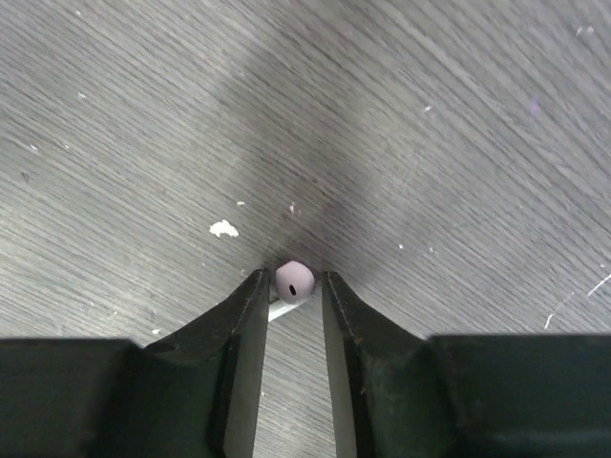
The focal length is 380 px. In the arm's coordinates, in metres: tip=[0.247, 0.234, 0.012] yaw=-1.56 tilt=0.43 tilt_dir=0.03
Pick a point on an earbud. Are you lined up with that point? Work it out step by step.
Earbud: pixel (293, 277)
Where the gripper would land: (294, 278)
Error right in the picture ≈ 0.000 m
Error up in the picture ≈ 0.002 m
Picture right, in the arm's axes = (cos(yaw), sin(yaw)) = (cos(-1.56), sin(-1.56)) = (0.011, -1.000)
Picture up, in the arm's axes = (-sin(yaw), cos(yaw)) = (1.000, 0.011)
Move = error right × picture right + error up × picture up = 0.000 × (0.011, -1.000) + 0.002 × (1.000, 0.011) = (0.002, 0.000) m
Target = tip + move = (0.247, 0.234) + (0.002, 0.000) = (0.249, 0.234) m
Length of the move = √(0.002² + 0.000²) = 0.002 m
Lined up (within 0.02 m)? 0.002 < 0.02, so yes
